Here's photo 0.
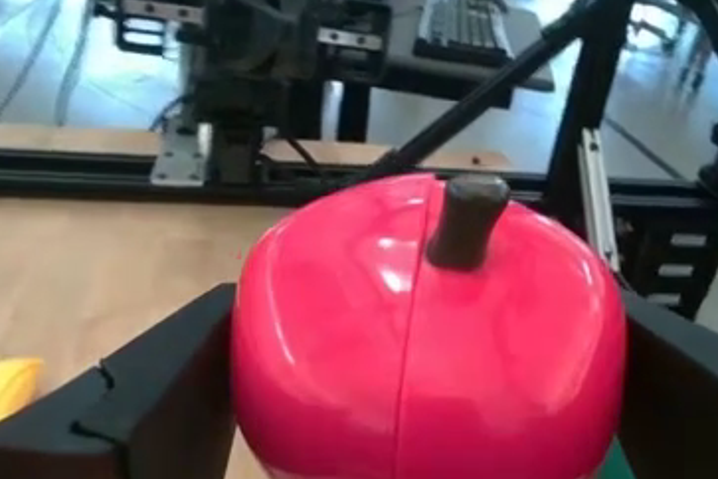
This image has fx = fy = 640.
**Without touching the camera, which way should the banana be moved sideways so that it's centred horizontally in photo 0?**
Right

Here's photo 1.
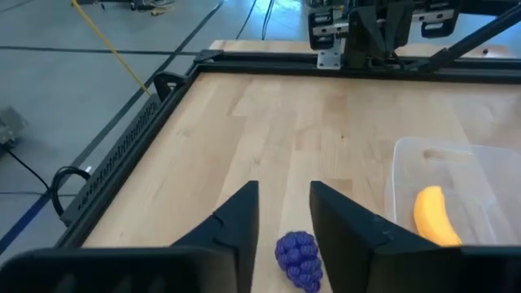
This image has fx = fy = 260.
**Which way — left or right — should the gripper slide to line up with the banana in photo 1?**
Right

